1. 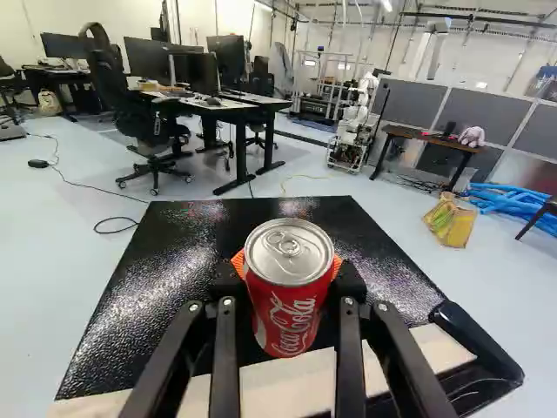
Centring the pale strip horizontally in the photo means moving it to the left.
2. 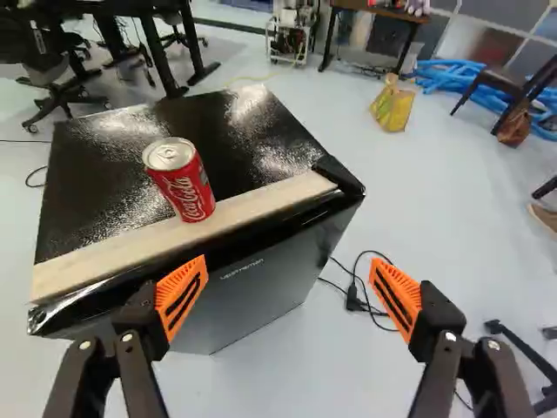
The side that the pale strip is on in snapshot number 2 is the left.
